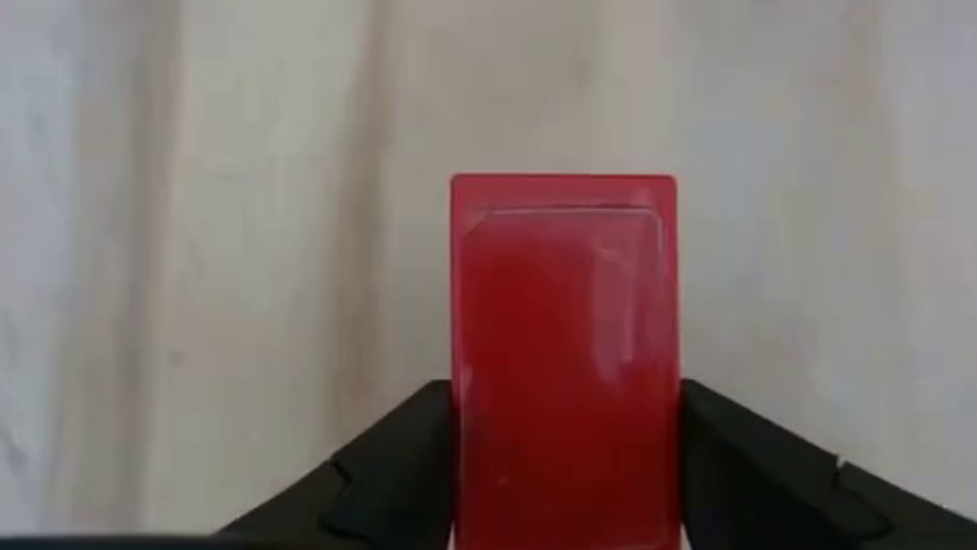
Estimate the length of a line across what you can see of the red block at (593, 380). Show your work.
Physical span ~ 3.3 cm
Opposite edges: (454, 380), (679, 380)
Span in pixels = 679 - 454 = 225 px
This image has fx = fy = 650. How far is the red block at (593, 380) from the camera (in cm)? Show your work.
Distance = focal length * physical span / span in pixels = 650 * 3.3 / 225 = 9.5 cm
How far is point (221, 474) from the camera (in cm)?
13.5
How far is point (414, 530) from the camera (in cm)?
7.4
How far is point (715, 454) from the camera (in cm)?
8.4
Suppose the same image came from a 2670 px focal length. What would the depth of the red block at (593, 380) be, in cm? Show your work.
Distance = focal length * physical span / span in pixels = 2670 * 3.3 / 225 = 39.2 cm
